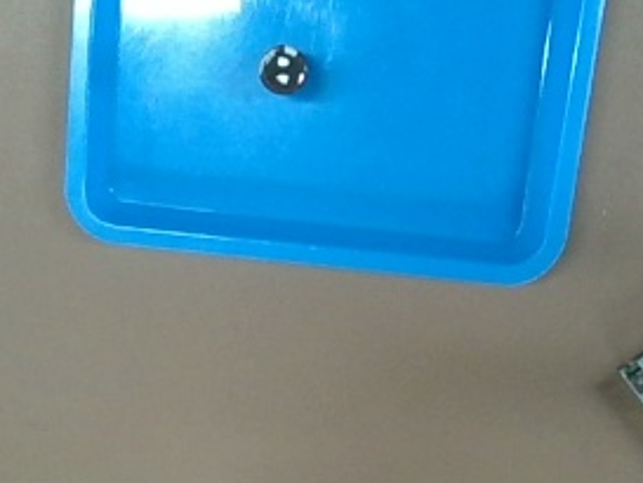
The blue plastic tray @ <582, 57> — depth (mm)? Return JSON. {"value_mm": 591}
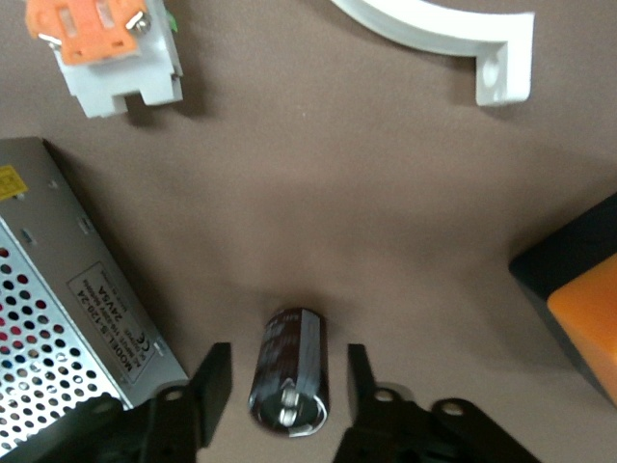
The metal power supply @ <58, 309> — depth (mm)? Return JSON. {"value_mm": 128}
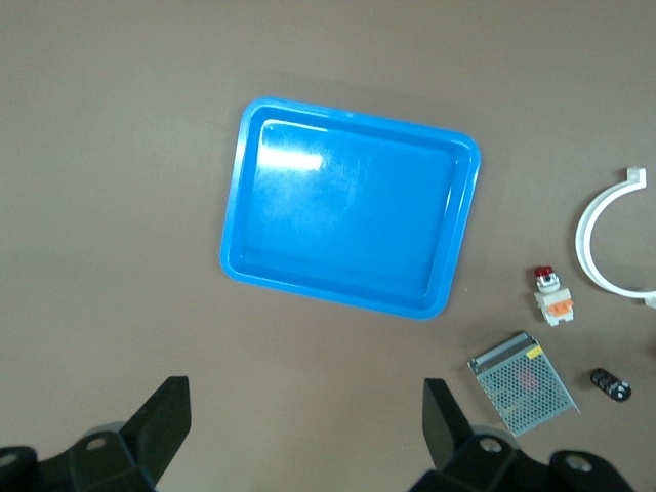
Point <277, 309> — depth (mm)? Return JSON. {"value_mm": 611}
